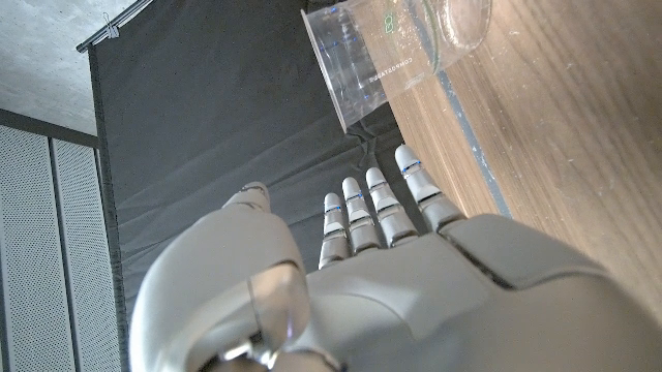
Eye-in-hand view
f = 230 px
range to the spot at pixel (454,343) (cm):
5.0
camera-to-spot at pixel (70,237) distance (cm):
111.8
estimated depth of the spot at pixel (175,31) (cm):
75.0
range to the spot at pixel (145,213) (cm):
66.0
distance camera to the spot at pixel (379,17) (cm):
16.5
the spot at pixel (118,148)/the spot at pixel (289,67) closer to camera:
spot at pixel (289,67)
